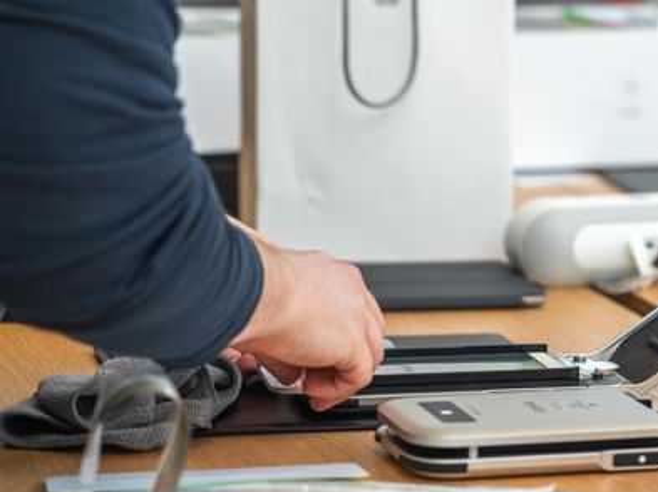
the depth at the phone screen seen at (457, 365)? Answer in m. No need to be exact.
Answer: 1.9 m.
